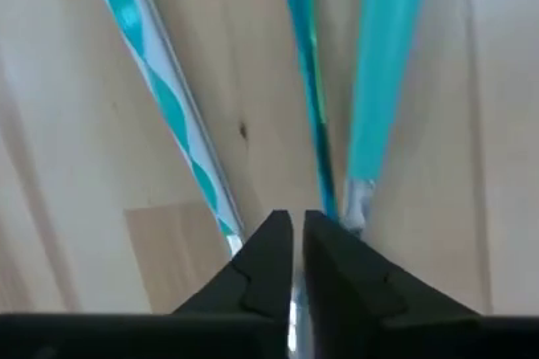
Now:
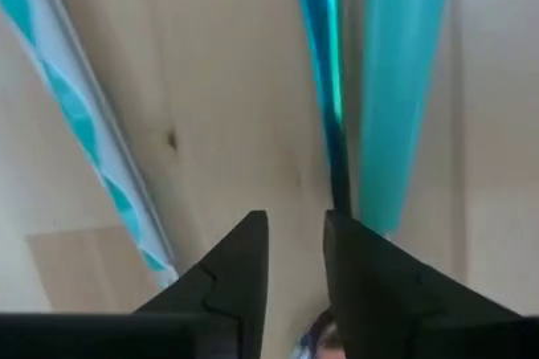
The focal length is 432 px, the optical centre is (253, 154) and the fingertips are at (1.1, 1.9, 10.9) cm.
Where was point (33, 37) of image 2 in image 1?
[143, 53]
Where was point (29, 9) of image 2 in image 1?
[142, 32]
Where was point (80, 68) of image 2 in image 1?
[176, 75]
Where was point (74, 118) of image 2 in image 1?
[172, 113]
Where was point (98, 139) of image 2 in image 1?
[189, 129]
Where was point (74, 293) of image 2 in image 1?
[160, 259]
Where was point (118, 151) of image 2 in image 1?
[201, 137]
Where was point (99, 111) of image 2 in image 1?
[190, 108]
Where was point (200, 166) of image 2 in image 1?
[264, 151]
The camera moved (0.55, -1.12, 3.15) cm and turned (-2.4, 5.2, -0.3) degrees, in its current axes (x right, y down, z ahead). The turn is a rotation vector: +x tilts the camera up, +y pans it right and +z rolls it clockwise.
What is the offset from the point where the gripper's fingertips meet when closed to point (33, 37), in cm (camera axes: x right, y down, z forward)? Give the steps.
Same point in image 1: (143, 53)
Lens distortion: small
With the camera's turn undone = (143, 53) rotated by (2.4, -5.2, 0.3) degrees = (99, 30)
Disparity in x = 99 - 33 = 66 px
Pixels from centre = 99 - 253 = -154 px
Depth = (focal length · move right - pixels from centre · move ahead) / disparity = (432 · 0.55 - (-154) · 3.15) / 66 = (237.6 - (-485.1)) / 66 = 722.7 / 66 = 11.0 cm
Right of the camera = (x - centre x) · depth / focal length = (33 - 253) · 11.0 / 432 = -5.6 cm
Down from the camera = (y - centre y) · depth / focal length = (37 - 154) · 11.0 / 432 = -3.0 cm
Offset = (right, down, depth) - fingertips = (-5.6, -3.0, 11.0) - (1.1, 1.9, 10.9) = (-6.7, -4.9, 0.1) cm
Is that point where the fingertips would close? no
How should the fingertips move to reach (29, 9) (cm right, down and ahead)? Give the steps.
Same point in image 1: (142, 32)
Lens distortion: small
With the camera's turn undone = (142, 32) rotated by (2.4, -5.2, 0.3) degrees = (98, 8)
Disparity in x = 98 - 29 = 69 px
Pixels from centre = 98 - 253 = -155 px
Depth = (focal length · move right - pixels from centre · move ahead) / disparity = (432 · 0.55 - (-155) · 3.15) / 69 = (237.6 - (-488.25)) / 69 = 725.85 / 69 = 10.5 cm
Right of the camera = (x - centre x) · depth / focal length = (29 - 253) · 10.5 / 432 = -5.4 cm
Down from the camera = (y - centre y) · depth / focal length = (9 - 154) · 10.5 / 432 = -3.5 cm
Offset = (right, down, depth) - fingertips = (-5.4, -3.5, 10.5) - (1.1, 1.9, 10.9) = (-6.5, -5.4, -0.4) cm
Is that point where the fingertips would close? no
